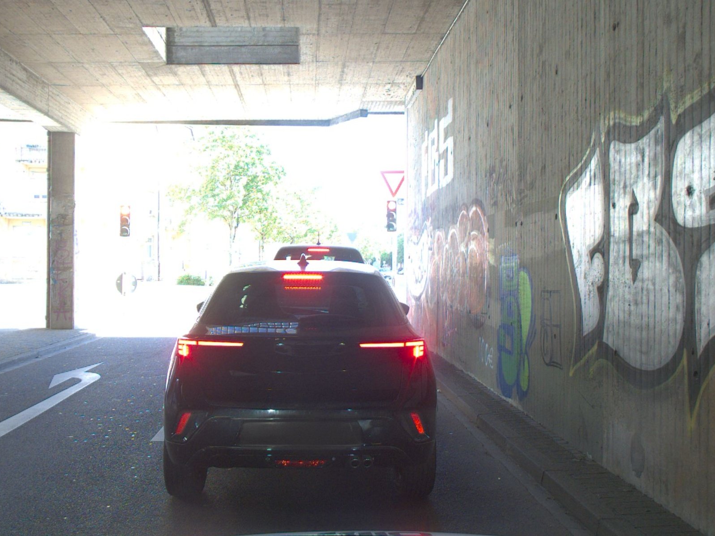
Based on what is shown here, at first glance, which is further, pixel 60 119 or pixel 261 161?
pixel 261 161

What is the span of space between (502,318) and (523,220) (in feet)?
4.22

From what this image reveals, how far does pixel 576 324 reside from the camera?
6.03 metres

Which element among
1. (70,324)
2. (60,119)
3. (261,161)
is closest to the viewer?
(60,119)

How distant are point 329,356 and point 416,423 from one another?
685 millimetres

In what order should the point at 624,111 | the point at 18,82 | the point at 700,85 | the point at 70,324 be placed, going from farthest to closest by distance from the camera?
the point at 70,324 → the point at 18,82 → the point at 624,111 → the point at 700,85

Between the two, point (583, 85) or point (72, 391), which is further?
point (72, 391)

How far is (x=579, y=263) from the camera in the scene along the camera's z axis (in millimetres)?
5961

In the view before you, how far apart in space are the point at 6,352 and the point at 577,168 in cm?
935

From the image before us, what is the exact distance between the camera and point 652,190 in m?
4.70

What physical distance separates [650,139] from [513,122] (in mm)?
3189

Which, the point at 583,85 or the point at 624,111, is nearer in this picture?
the point at 624,111

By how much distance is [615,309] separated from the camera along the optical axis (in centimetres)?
528

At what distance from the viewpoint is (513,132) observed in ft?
25.4

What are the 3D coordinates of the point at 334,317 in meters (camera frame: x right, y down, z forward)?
(-0.14, 0.29, 4.38)

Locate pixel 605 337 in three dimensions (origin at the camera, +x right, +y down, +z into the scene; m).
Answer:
(1.85, 0.49, 5.45)

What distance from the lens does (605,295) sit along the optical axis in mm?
5440

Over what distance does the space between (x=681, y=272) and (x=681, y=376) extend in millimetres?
586

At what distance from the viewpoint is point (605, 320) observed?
5473 millimetres

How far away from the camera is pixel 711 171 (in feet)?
13.3

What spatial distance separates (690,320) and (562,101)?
2663 millimetres

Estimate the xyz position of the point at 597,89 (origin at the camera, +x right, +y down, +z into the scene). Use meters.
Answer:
(1.84, -1.31, 5.59)

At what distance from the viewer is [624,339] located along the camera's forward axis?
16.8 ft
